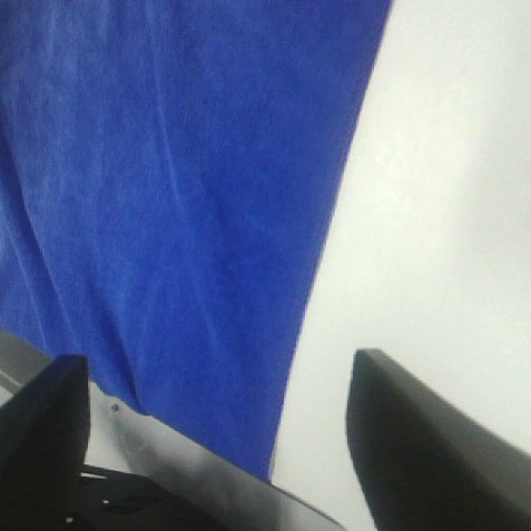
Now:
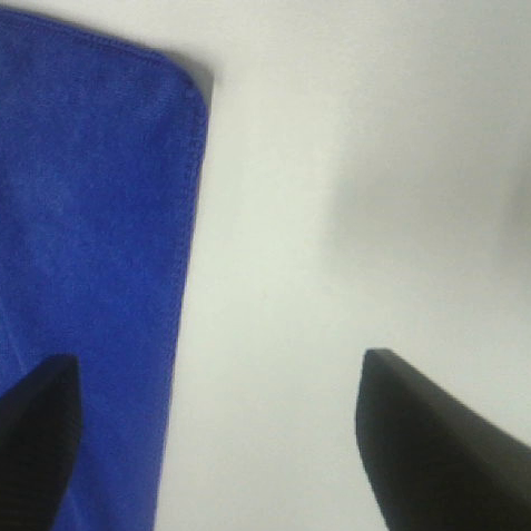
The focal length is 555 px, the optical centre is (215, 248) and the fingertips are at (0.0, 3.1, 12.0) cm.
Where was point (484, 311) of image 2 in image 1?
out of view
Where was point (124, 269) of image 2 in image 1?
[304, 68]
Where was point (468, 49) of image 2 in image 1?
out of view
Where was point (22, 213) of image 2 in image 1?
[200, 22]
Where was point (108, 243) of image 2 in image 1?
[290, 41]
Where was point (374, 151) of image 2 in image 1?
out of view
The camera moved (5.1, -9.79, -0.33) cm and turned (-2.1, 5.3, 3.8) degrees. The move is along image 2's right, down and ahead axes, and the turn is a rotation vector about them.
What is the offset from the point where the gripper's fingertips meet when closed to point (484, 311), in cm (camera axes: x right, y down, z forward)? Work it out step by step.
In image 1: out of view, so can't triangulate
Depth by eye ≈ 18.3 cm
Right of the camera = (x − centre x) × depth ÷ focal length = (484 − 215) × 18.3 ÷ 555 = 8.9 cm
Down from the camera = (y − centre y) × depth ÷ focal length = (311 − 248) × 18.3 ÷ 555 = 2.1 cm
Offset = (right, down, depth) − fingertips = (8.9, 2.1, 18.3) − (0.0, 3.1, 12.0) = (8.9, -1.0, 6.3) cm
Between the fingers? no
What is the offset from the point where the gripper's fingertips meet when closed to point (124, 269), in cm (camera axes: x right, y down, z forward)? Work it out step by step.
In image 1: (304, 68)
Lens distortion: small
Without the rotation = (304, 68) rotated by (2.1, -5.3, -3.8) degrees = (240, 43)
Disparity in y = 43 − 269 = -226 px
Pixels from centre = 43 − 248 = -205 px
Depth = (focal length × move down − pixels from centre × move ahead) ÷ disparity = (555 × (-9.79) − (-205) × (-0.33)) ÷ (-226) = (-5433.45 − 67.65) ÷ (-226) = -5501.1 ÷ (-226) = 24.3 cm
Right of the camera = (x − centre x) × depth ÷ focal length = (124 − 215) × 24.3 ÷ 555 = -4.0 cm
Down from the camera = (y − centre y) × depth ÷ focal length = (269 − 248) × 24.3 ÷ 555 = 0.9 cm
Offset = (right, down, depth) − fingertips = (-4.0, 0.9, 24.3) − (0.0, 3.1, 12.0) = (-4.0, -2.2, 12.3) cm
Between the fingers? no
